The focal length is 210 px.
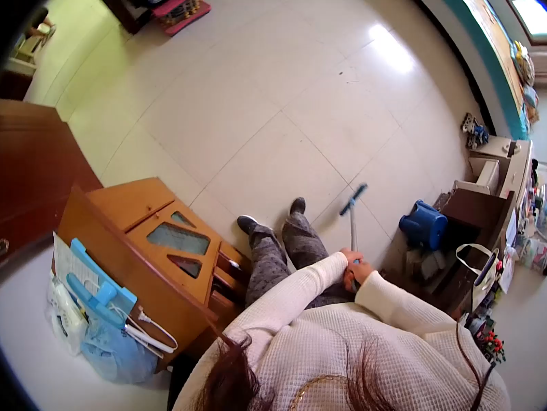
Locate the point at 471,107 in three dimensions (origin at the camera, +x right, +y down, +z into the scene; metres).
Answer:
(2.219, -1.156, 1.371)

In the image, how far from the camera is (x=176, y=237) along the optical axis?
0.77m

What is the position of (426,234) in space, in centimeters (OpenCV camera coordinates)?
(104.9, 19.8, 116.1)

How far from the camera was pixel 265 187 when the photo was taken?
115.4cm

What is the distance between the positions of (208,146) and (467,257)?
161.7 centimetres

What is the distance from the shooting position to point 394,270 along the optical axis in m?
1.45

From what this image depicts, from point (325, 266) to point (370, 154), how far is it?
1046 millimetres

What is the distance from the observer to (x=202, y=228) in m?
1.00

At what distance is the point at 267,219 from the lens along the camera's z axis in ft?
3.98

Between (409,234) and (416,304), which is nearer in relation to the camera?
(416,304)

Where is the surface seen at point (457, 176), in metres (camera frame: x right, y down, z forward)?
(1.744, -0.294, 1.423)

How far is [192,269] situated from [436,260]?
163.3 centimetres

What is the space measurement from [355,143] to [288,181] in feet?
1.60

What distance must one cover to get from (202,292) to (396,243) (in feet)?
4.75

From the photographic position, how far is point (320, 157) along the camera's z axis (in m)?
1.16

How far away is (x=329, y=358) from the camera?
0.617 feet

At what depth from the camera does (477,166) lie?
1.45 m

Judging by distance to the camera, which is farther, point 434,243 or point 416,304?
point 434,243

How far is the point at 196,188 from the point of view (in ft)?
3.55

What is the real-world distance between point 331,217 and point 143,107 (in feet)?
4.08
